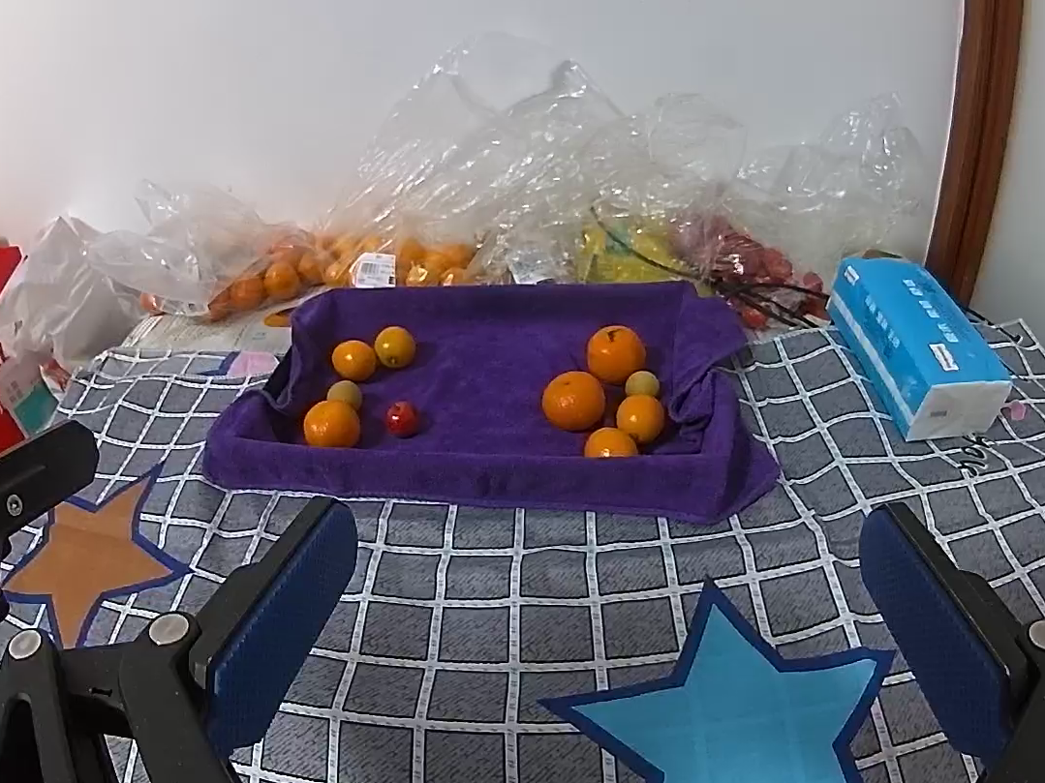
Suppose a robot labels objects in order along a horizontal pass, and the small red fruit at column 401, row 419 gets a later label than the larger orange at column 573, row 398. Did it start at the left or right?
=> Right.
Horizontally in the camera view, the space between the blue tissue pack and the larger orange at column 573, row 398 lies on which side of the larger orange at column 573, row 398, left or right?
=> Right.
To line the blue tissue pack up vertically with the small red fruit at column 401, row 419 in the picture, must the blue tissue pack slide to the left?
=> Yes.
